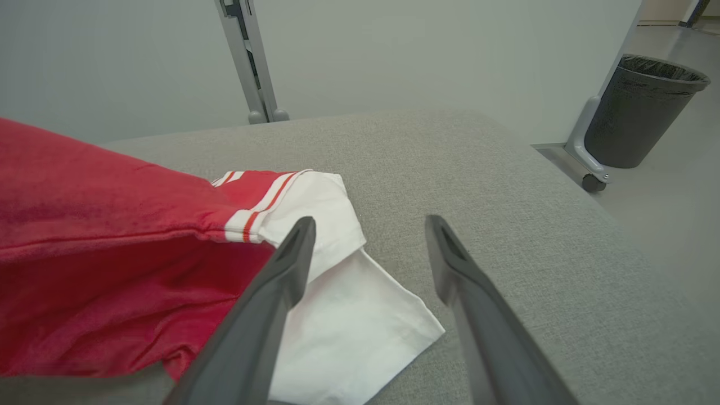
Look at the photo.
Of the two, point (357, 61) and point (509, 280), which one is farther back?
point (357, 61)
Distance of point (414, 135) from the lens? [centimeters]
39.7 centimetres
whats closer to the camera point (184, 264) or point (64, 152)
point (64, 152)
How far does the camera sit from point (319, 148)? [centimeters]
36.8 centimetres
